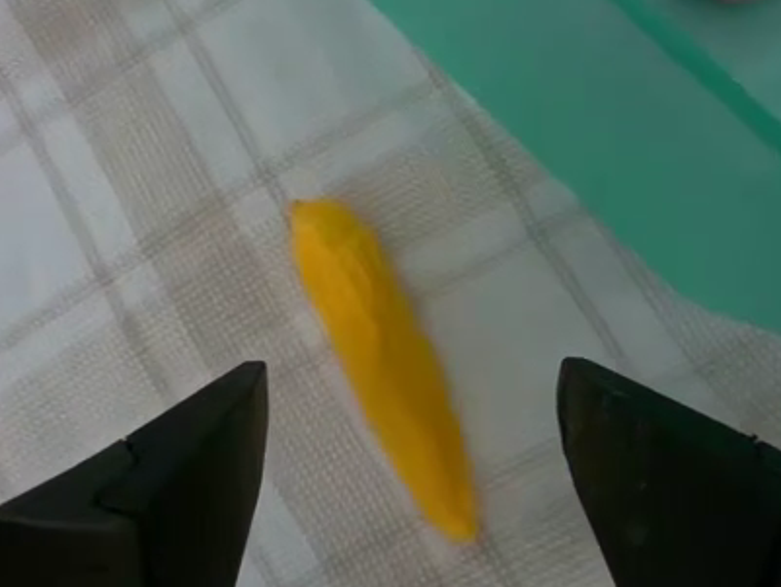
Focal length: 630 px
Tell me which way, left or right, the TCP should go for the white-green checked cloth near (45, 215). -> left
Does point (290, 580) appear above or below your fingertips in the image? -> below
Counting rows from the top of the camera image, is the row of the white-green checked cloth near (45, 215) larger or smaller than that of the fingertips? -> smaller
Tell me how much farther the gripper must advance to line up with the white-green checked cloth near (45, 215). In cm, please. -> 2.5 centimetres
